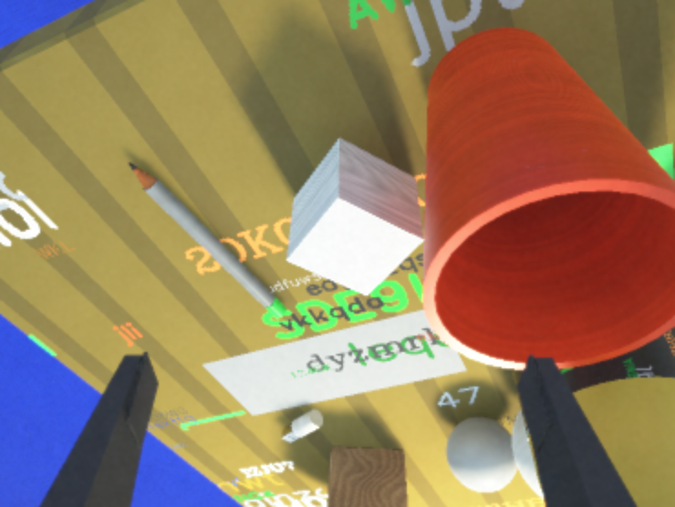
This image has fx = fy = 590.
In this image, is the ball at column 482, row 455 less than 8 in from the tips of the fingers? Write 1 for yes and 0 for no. 0
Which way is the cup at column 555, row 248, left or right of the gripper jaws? right
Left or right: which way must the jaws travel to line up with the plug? left
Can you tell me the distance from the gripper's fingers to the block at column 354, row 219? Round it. about 4 in
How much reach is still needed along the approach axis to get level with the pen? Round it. about 5 in
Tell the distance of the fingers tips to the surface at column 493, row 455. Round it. about 10 in
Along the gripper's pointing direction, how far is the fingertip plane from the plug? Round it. about 5 in
